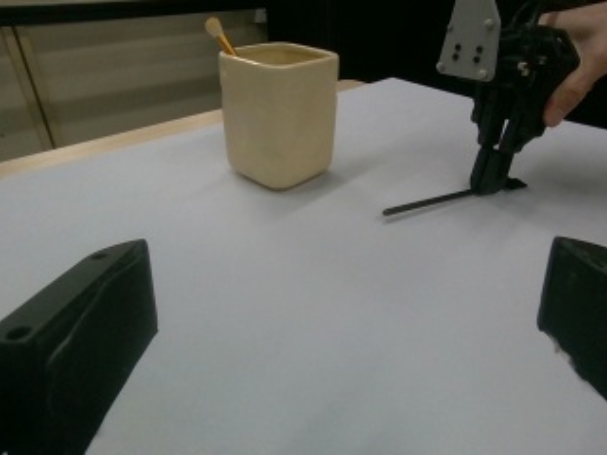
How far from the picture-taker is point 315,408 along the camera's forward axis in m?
0.198

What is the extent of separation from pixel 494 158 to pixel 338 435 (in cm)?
27.9

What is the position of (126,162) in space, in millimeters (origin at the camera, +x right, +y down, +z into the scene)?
(-180, -67, 419)

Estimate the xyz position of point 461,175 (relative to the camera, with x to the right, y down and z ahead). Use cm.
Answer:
(16.0, -5.3, 41.3)

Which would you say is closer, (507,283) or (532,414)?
(532,414)

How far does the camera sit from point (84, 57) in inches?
52.09

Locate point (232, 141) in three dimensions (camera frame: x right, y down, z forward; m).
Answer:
(-0.064, -0.078, 0.374)

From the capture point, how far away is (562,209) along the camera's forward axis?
36.0 cm

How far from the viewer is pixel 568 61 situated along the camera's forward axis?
0.306 meters

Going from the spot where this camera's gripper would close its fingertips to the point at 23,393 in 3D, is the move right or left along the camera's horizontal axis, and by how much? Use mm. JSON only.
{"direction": "left", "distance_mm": 50}

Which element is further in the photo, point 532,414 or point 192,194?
point 192,194

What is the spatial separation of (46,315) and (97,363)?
0.046 feet

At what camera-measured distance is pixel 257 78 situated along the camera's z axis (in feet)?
1.052

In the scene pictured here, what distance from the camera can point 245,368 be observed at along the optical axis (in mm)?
216

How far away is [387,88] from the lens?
0.675m

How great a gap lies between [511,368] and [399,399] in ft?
0.220

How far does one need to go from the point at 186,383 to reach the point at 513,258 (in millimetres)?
239

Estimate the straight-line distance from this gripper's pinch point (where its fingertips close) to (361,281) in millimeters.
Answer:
167

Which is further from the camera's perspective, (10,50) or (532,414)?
(10,50)

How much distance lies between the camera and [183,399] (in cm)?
20.1

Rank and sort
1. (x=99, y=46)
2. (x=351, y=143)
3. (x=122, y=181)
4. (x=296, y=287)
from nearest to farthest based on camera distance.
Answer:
(x=296, y=287), (x=122, y=181), (x=351, y=143), (x=99, y=46)

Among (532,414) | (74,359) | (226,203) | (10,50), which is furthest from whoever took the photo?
(10,50)

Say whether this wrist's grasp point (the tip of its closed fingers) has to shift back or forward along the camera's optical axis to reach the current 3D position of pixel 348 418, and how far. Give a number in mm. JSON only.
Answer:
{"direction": "forward", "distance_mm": 81}

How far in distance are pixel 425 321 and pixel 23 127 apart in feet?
4.742

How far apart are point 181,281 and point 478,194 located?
271 millimetres

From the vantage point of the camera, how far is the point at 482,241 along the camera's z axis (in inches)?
12.52

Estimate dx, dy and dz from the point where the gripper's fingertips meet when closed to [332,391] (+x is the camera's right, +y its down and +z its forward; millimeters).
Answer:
(4, 75, 93)
